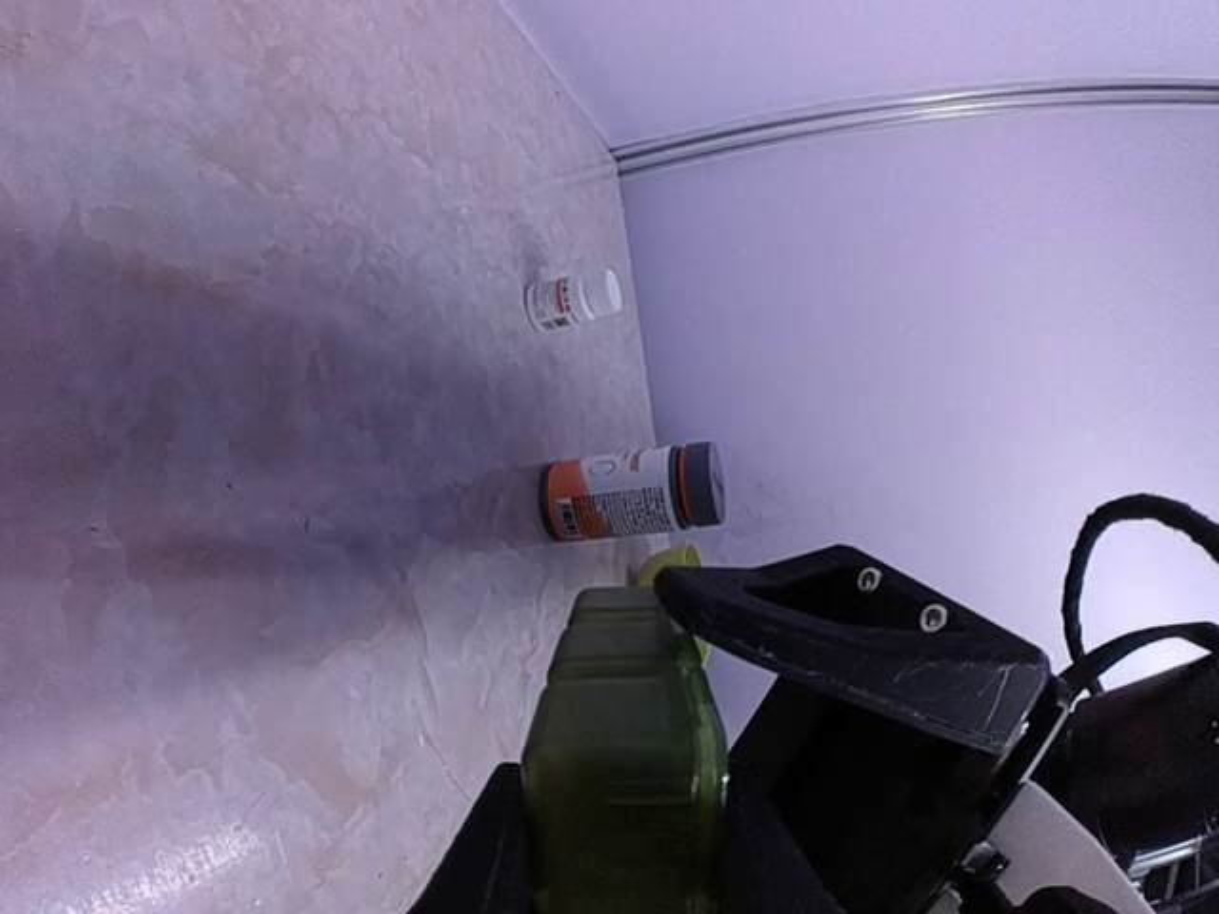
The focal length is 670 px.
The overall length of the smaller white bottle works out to 6.3 cm.
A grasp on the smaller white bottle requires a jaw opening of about 3.1 cm.
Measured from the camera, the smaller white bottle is 43.5 cm away.
